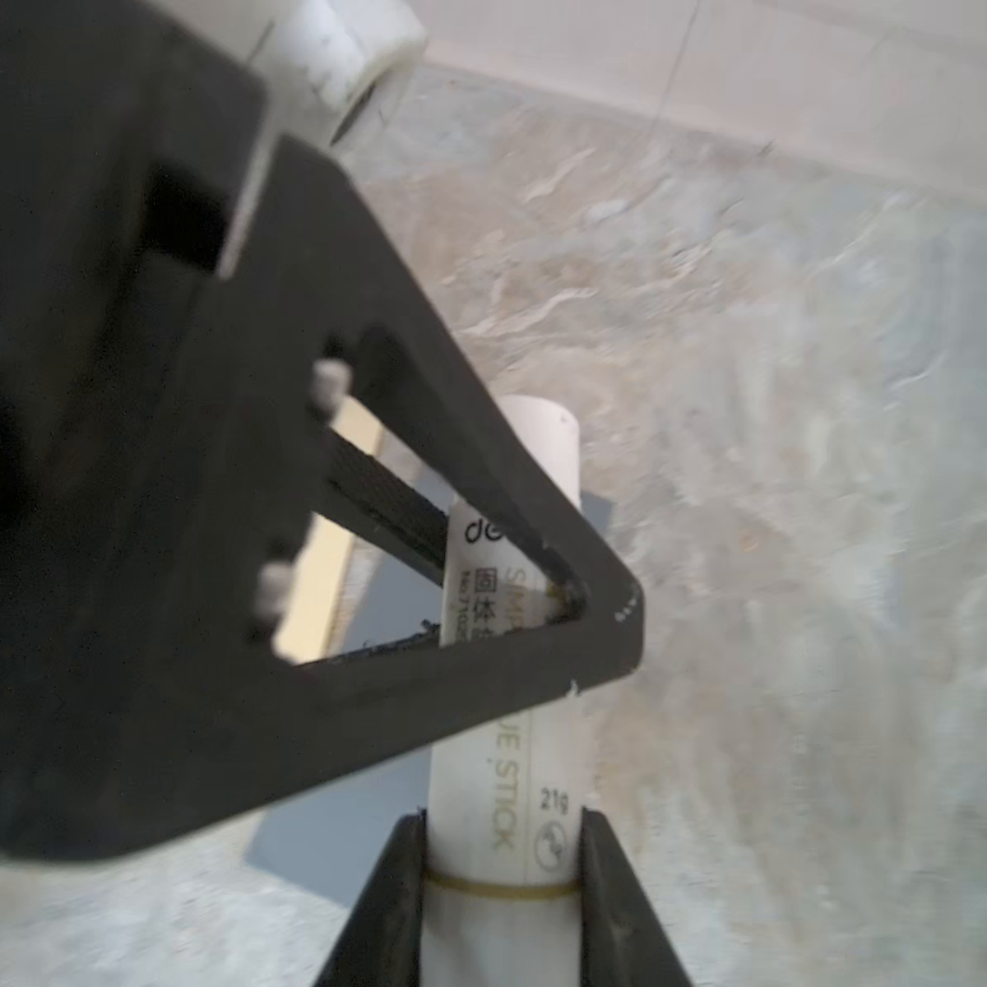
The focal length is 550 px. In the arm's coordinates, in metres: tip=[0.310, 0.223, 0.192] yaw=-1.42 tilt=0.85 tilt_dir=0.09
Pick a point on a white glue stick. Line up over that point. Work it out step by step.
White glue stick: pixel (512, 772)
Where the gripper would land: (479, 849)
Offset right in the image ~ 0.005 m
Offset up in the image ~ 0.011 m
Image right, in the arm's axes = (cos(yaw), sin(yaw)) = (cos(-1.42), sin(-1.42)) = (0.150, -0.989)
Image up, in the arm's axes = (-sin(yaw), cos(yaw)) = (0.989, 0.150)
Move = offset right * image right + offset up * image up = 0.005 * (0.150, -0.989) + 0.011 * (0.989, 0.150) = (0.012, -0.003) m
Goal = tip + move = (0.310, 0.223) + (0.012, -0.003) = (0.322, 0.220) m
Distance to move = sqrt(0.012**2 + (-0.003)**2) = 0.012 m
Lined up already (within 0.02 m)? 0.012 < 0.02, so yes
